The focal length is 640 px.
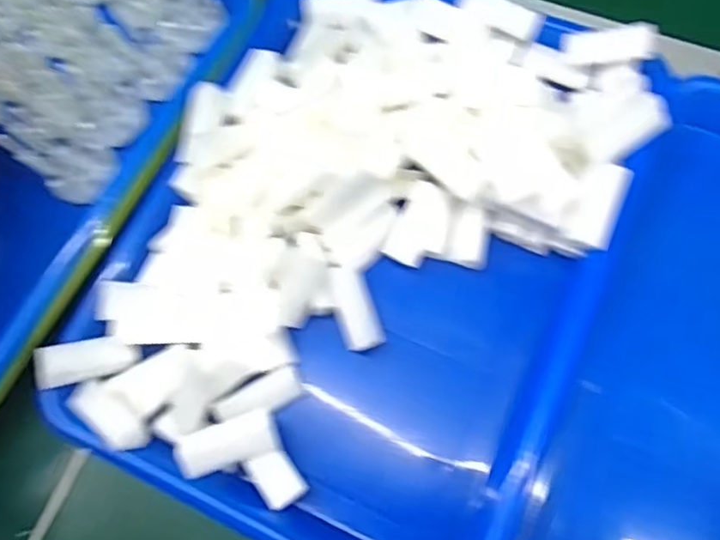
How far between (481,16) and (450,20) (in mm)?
18

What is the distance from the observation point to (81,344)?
33.5 centimetres

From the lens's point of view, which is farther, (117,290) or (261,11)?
(261,11)

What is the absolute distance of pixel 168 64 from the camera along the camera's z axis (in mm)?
387

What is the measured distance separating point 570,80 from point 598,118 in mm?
46

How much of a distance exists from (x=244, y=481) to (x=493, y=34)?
288 mm

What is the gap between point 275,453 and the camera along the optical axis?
0.322m

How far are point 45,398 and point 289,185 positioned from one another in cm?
16.9

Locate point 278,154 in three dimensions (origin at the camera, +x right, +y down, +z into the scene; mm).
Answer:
(-44, -63, 348)

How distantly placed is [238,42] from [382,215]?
0.145 m

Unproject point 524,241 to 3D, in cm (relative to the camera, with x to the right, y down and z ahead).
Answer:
(9.1, -1.6, 34.8)

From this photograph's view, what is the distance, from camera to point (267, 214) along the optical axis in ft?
1.143

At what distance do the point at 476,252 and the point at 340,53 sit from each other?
0.484 ft

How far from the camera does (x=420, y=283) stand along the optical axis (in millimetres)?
353

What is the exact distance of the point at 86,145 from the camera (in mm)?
375

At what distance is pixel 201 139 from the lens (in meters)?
0.363

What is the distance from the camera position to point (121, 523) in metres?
0.350

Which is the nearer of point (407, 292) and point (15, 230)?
point (407, 292)

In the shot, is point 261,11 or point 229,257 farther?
point 261,11

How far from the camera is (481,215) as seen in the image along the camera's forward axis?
35.2cm

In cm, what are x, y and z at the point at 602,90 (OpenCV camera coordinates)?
(14.2, -10.5, 37.0)
